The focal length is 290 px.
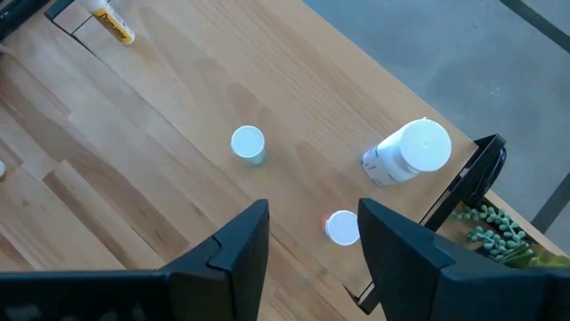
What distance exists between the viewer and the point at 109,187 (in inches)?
16.73

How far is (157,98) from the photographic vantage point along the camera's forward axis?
295 mm

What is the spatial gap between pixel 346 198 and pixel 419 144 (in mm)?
99

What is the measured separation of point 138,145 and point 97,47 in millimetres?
168

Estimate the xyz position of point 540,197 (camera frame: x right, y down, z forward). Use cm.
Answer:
(109.4, 16.0, 125.4)

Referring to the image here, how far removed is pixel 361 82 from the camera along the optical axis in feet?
1.000

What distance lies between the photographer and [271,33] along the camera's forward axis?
30.9 centimetres

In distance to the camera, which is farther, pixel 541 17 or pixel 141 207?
pixel 541 17

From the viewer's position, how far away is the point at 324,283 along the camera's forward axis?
16.41 inches

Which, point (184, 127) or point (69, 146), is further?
point (69, 146)

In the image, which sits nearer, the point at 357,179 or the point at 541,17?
the point at 357,179

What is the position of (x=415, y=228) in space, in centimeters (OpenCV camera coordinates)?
(3.4, 1.8, 7.8)

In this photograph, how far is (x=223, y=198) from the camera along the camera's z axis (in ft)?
1.403

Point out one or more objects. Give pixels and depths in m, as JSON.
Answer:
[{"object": "red-tinted bottle", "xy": [342, 227], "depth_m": 0.221}]

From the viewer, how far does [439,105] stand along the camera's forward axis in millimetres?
1302

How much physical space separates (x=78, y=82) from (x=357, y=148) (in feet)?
1.460

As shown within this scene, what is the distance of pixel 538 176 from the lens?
1.269 metres

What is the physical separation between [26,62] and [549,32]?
77.11 inches
